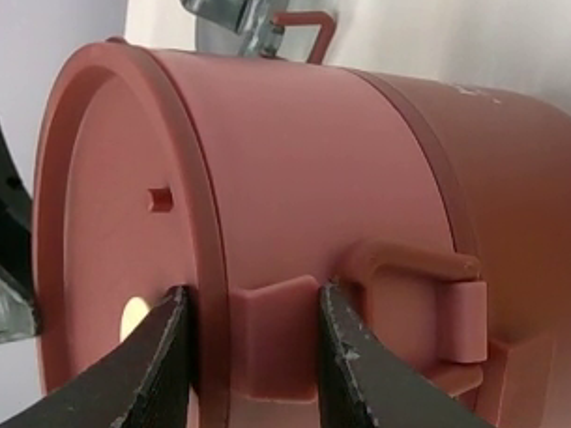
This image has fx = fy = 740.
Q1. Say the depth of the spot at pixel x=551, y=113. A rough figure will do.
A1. About 23 centimeters.

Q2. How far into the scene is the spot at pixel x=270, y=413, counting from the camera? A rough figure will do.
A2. About 14 centimeters.

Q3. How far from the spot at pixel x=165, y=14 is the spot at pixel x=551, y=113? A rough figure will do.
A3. About 43 centimeters.

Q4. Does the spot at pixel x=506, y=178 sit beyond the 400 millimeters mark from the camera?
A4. No.

